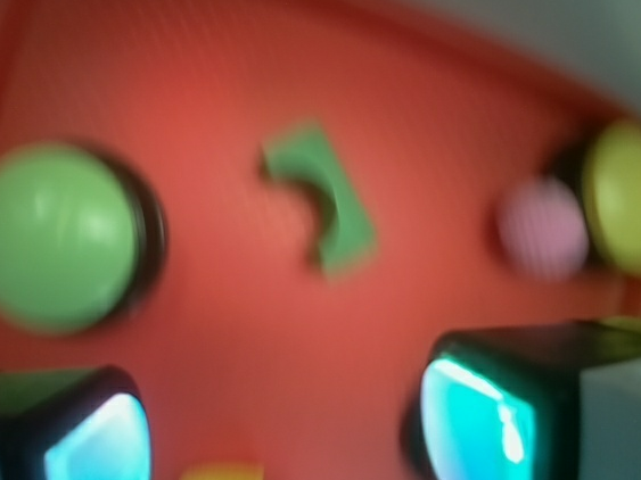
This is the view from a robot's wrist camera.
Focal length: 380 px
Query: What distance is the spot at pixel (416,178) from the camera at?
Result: Around 9.1 in.
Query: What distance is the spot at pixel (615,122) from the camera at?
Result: Around 9.3 in.
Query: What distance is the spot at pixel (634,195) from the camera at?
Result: Around 8.6 in.
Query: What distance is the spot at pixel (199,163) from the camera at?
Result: Around 8.0 in.
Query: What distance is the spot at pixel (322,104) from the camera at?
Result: Around 8.6 in.
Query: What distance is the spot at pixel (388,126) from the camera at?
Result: Around 9.0 in.
